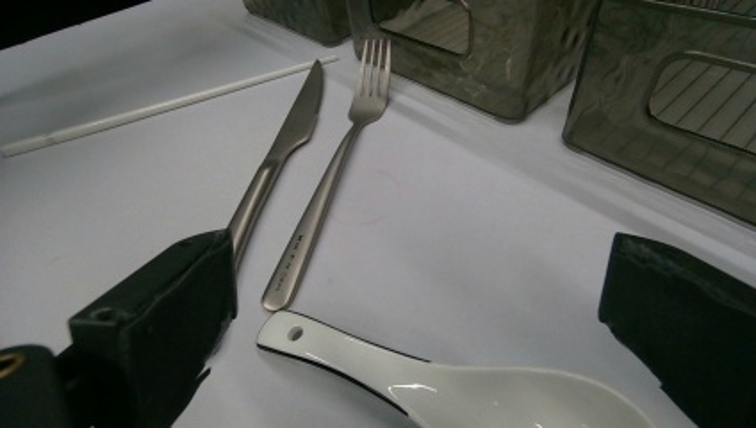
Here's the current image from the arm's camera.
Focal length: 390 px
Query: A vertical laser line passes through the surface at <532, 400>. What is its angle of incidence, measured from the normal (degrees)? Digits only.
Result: 16
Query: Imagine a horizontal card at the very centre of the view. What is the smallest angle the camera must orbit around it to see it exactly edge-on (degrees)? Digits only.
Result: 47
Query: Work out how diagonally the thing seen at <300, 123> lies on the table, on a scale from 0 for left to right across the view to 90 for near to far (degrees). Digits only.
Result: 80
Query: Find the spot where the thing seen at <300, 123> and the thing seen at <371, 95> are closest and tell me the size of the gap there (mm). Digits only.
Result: 19
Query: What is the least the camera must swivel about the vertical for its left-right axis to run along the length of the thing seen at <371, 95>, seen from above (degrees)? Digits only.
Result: 78
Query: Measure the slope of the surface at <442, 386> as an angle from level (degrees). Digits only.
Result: 18
